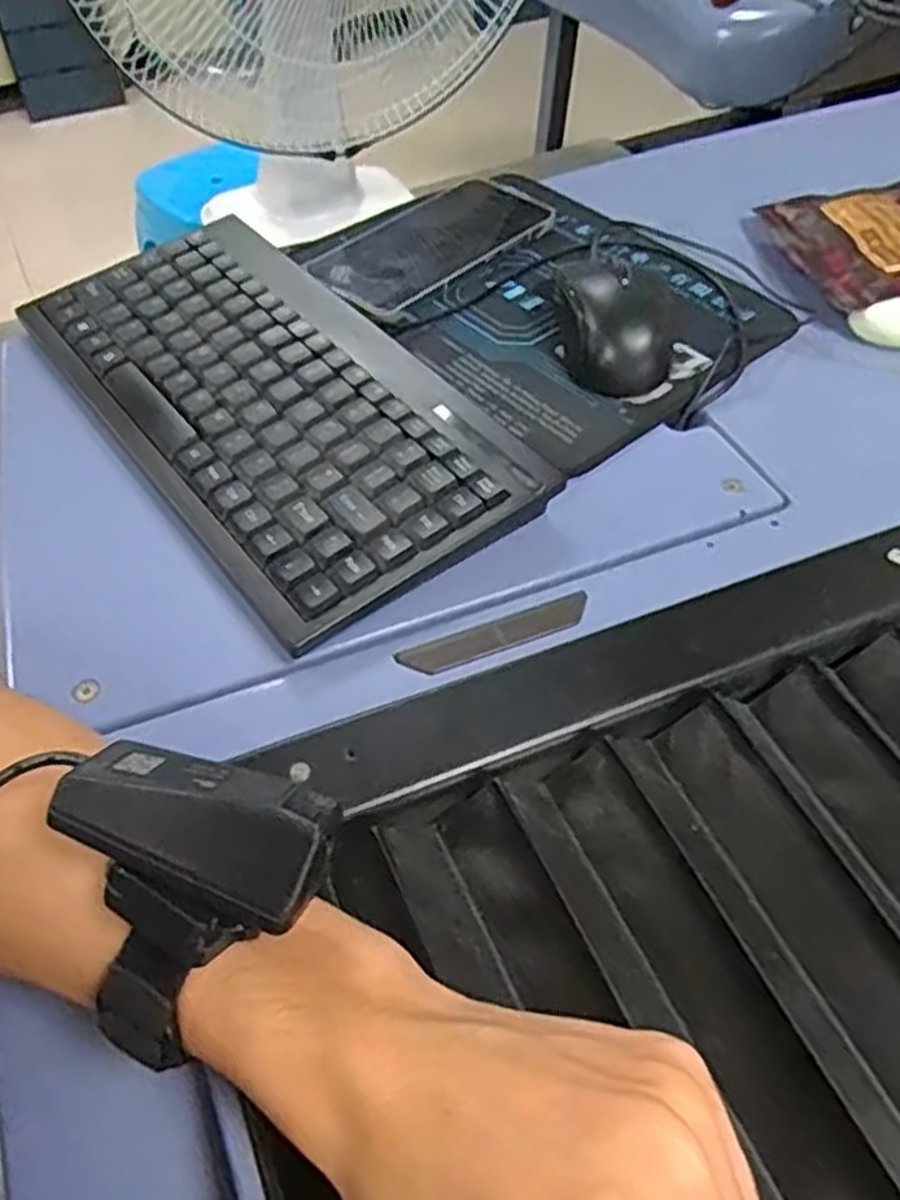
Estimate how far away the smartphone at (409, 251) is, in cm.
52.6
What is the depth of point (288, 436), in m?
0.417
